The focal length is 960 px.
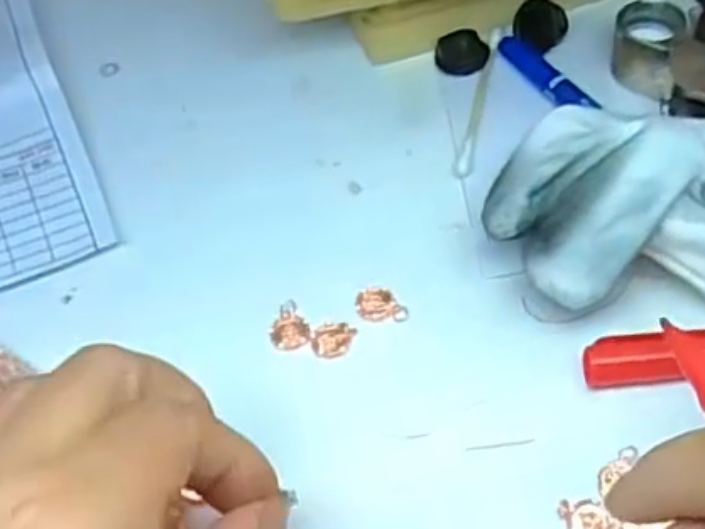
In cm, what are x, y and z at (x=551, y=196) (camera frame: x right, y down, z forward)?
(5.8, -2.0, 27.3)

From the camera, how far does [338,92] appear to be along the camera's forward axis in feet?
1.13

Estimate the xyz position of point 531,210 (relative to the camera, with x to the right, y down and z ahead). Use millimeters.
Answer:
(52, -16, 271)

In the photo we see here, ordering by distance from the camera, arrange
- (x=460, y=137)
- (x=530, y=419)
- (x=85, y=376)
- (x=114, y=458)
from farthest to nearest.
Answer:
(x=460, y=137), (x=530, y=419), (x=85, y=376), (x=114, y=458)

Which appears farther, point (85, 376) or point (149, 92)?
point (149, 92)

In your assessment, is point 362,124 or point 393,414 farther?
point 362,124

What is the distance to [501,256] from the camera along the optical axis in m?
0.28

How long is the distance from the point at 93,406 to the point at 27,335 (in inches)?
3.99

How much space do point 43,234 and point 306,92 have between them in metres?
0.10

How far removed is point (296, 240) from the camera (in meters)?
0.31

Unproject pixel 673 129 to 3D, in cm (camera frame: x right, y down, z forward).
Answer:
(9.6, -4.0, 27.9)

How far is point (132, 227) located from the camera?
1.022ft

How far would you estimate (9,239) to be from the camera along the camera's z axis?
310 mm

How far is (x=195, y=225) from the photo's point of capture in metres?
0.31

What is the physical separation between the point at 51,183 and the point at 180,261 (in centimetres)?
5.4

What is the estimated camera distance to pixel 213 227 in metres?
0.31

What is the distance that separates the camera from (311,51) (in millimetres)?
355

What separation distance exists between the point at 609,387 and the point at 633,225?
0.151 feet

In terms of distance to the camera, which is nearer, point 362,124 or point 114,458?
point 114,458

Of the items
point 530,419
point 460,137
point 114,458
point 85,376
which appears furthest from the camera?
point 460,137

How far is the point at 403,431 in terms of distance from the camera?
264 millimetres

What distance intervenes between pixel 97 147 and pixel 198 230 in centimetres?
4.9

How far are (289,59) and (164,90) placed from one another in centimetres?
4.6
